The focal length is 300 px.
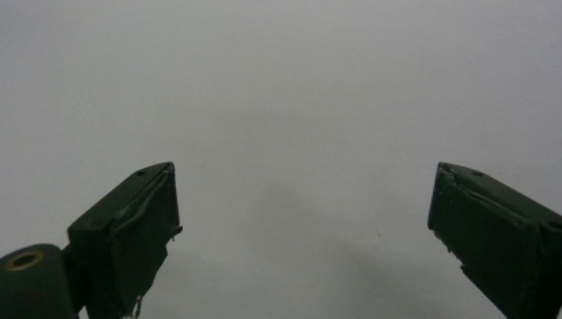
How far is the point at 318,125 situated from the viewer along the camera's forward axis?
0.165 metres

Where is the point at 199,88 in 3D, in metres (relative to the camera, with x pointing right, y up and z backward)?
(-0.050, 0.043, -0.182)

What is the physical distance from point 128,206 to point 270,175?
0.086 meters

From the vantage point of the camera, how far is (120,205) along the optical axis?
2.67 inches

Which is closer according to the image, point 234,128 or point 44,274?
point 44,274

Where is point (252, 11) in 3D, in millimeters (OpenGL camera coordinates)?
(-22, 114, -230)

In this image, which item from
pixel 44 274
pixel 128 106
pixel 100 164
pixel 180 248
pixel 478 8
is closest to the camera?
pixel 44 274

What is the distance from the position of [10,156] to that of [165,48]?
11.0 centimetres

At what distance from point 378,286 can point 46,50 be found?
0.258 metres

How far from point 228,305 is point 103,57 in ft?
0.603

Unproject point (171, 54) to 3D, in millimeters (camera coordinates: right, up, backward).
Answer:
(-75, 71, -201)

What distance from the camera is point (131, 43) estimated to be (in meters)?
0.209

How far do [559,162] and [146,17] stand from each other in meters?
0.281

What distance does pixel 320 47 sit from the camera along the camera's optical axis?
0.670 ft

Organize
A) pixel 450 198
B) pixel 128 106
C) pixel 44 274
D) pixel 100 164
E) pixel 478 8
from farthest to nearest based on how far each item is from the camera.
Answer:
pixel 478 8 → pixel 128 106 → pixel 100 164 → pixel 450 198 → pixel 44 274

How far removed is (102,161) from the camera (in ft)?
0.498

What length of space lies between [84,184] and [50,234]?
26mm

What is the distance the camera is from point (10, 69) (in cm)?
19.7

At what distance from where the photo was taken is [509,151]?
157 mm

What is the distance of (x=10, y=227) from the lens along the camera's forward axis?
13.3cm

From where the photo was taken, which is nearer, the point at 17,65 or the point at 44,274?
the point at 44,274

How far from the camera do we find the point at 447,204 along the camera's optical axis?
0.085 metres

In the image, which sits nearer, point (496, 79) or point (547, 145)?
point (547, 145)
